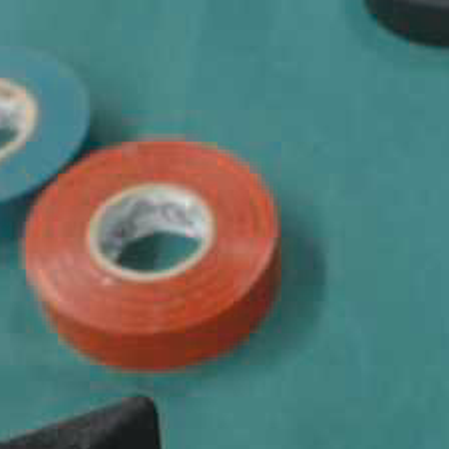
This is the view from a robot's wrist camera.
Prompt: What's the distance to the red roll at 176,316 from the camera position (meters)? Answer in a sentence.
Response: The depth of the red roll at 176,316 is 0.355 m.

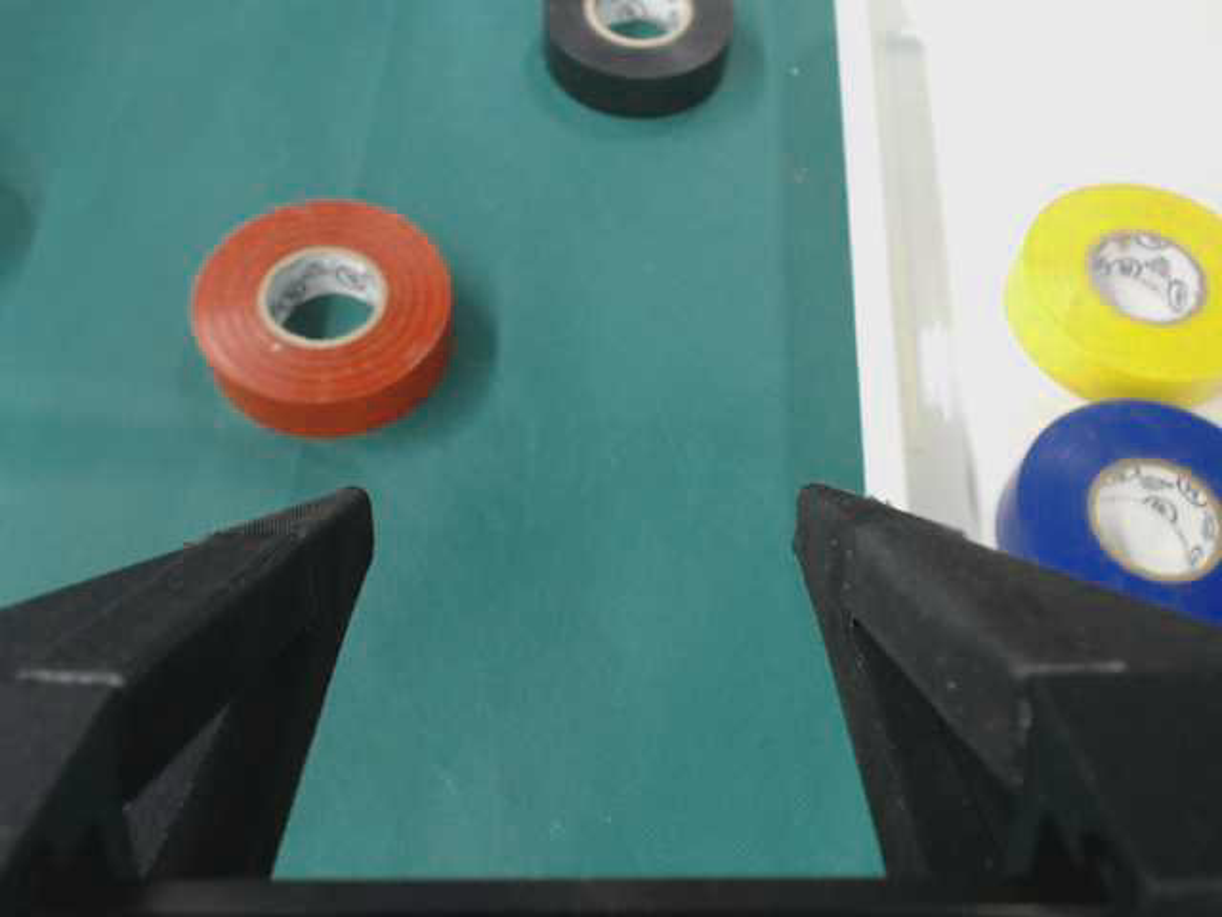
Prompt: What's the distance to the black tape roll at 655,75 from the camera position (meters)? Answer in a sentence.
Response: The depth of the black tape roll at 655,75 is 0.403 m.

